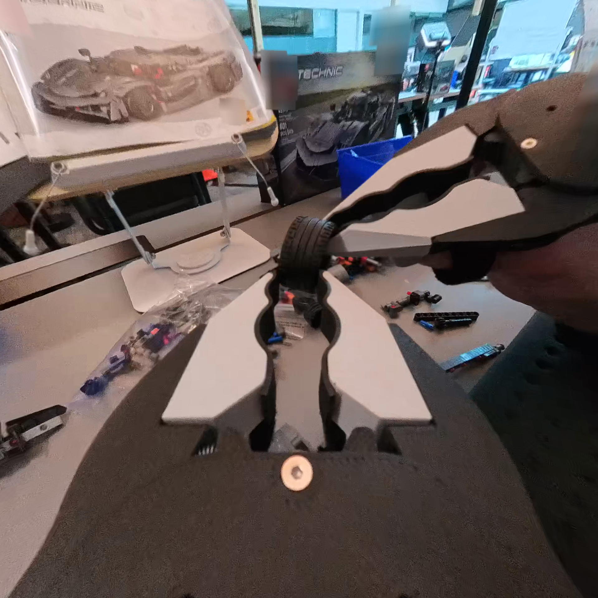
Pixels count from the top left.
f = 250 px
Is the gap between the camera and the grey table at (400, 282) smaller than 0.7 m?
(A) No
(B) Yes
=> B
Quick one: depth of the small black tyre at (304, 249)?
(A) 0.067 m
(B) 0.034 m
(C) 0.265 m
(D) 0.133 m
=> D
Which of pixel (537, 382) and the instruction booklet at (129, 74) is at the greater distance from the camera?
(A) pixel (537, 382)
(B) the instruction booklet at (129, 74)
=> B
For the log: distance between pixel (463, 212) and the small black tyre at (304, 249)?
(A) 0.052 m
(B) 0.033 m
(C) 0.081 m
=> C
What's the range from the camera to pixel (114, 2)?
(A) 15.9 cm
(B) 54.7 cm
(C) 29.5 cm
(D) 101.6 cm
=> C
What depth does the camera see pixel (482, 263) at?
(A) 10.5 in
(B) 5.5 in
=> B
